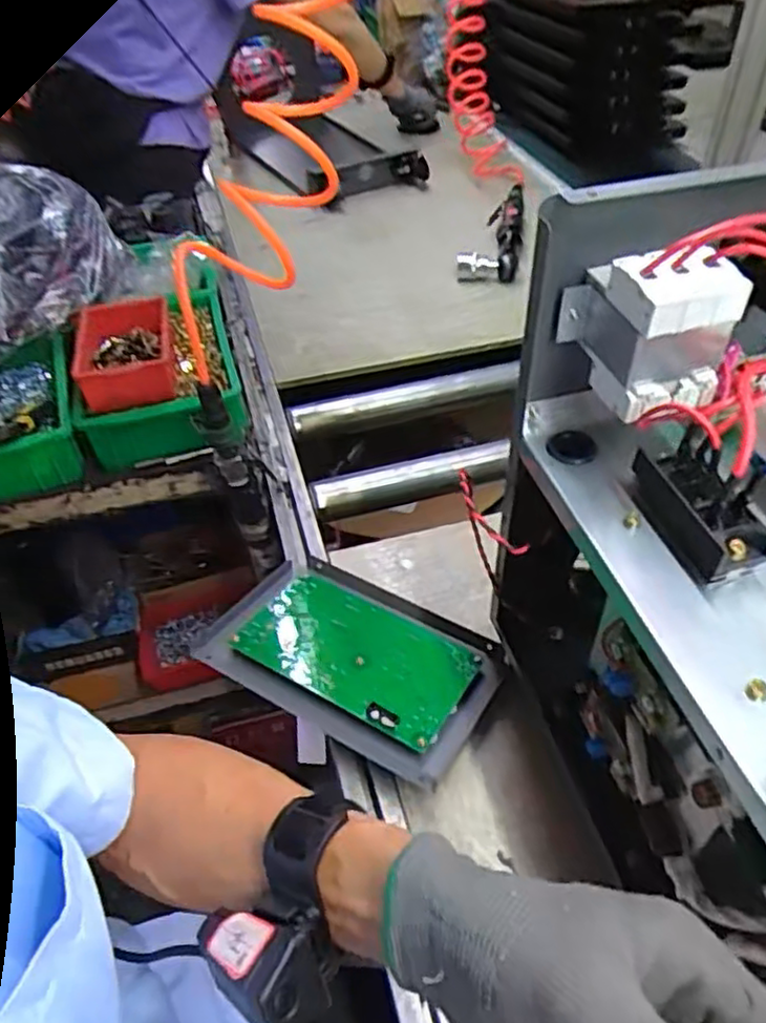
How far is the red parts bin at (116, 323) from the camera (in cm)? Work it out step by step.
Edge pixels: (125, 299), (124, 410)
Real span ~ 12.2 cm
Span in the image = sqrt((125 - 124)**2 + (410 - 299)**2) = 111 px
Focal length ~ 710 px
Depth = focal length * real span / span in the image = 710 * 12.2 / 111 = 78.0 cm
